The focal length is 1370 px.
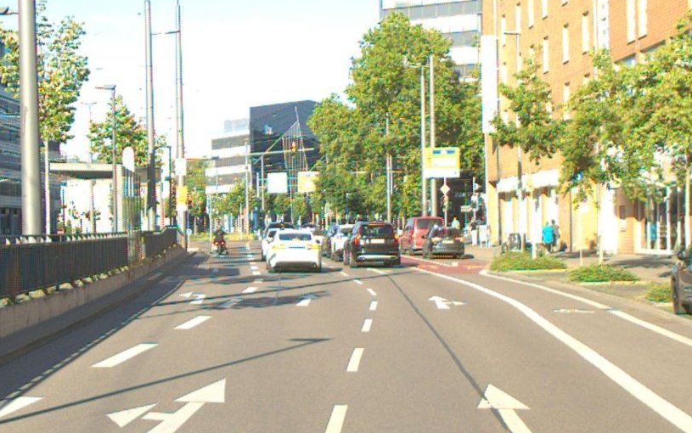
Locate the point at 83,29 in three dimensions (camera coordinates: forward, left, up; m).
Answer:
(30.27, 5.85, 3.99)

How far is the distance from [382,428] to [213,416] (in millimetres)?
1636

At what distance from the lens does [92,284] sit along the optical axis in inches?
1074

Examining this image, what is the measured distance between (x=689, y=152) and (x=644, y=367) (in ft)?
44.9

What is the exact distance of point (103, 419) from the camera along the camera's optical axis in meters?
12.0

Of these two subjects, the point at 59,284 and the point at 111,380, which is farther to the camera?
the point at 59,284

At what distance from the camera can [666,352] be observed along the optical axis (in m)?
19.4

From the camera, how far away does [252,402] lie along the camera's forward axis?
43.6 ft

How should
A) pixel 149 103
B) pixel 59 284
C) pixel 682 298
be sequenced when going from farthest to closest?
pixel 149 103 > pixel 682 298 > pixel 59 284

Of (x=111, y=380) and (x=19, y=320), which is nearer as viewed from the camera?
(x=111, y=380)

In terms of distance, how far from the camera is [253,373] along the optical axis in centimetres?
1592

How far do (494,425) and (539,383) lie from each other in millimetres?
3492

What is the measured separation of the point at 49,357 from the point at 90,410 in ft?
16.5

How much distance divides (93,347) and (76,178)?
2259 cm

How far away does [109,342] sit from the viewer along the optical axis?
1966 centimetres

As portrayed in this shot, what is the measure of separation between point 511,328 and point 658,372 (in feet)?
23.1

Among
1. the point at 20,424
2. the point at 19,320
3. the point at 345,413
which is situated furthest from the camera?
the point at 19,320

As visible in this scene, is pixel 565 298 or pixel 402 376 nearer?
pixel 402 376

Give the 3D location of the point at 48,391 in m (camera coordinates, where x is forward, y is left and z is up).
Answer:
(13.91, 3.06, -1.72)

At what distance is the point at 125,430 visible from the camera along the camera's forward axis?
11.3 metres

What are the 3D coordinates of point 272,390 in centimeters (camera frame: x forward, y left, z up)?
(1432, 77, -173)

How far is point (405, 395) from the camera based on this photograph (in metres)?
14.1

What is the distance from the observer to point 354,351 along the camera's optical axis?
18.9m
